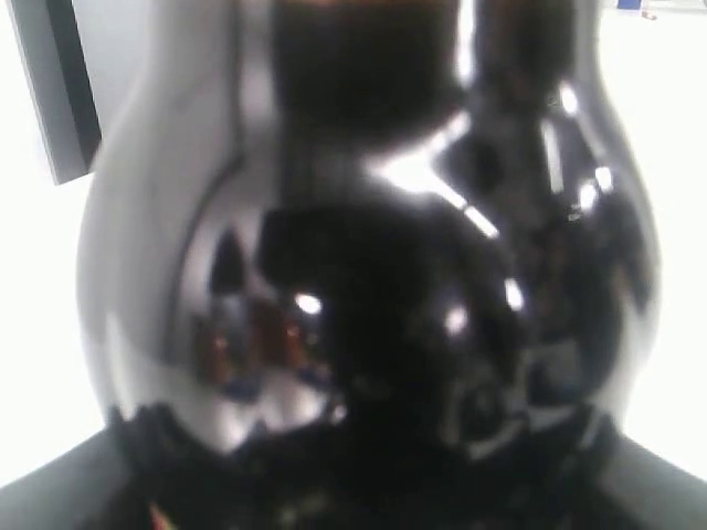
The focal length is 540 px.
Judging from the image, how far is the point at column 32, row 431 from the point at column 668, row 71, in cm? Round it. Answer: 110 centimeters.
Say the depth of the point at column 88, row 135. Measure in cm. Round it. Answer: 96 centimeters.
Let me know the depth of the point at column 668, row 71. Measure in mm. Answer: 990 millimeters.
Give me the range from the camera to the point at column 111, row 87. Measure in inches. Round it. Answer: 36 inches.
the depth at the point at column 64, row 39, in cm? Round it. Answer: 88 centimeters.
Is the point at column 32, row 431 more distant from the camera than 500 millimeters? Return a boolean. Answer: False
